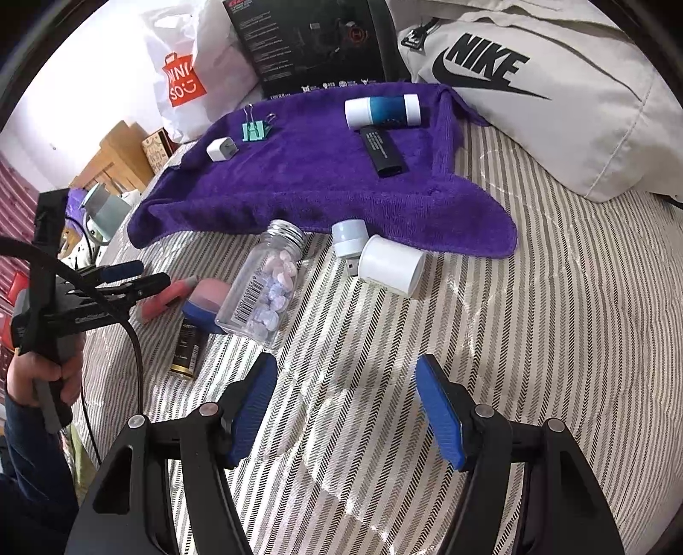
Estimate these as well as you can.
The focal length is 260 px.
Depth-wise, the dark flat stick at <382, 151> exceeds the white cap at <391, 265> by 6.2 cm.
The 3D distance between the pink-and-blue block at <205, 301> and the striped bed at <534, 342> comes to 21.7 cm.
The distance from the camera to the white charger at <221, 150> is 27.5 cm.
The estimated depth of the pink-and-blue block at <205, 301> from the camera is 16.9 cm.
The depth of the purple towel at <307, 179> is 22.6 cm.
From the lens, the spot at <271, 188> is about 23.4 cm away.
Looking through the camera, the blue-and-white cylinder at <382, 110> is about 21.4 cm away.
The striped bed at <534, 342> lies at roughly 12.4 cm from the camera.
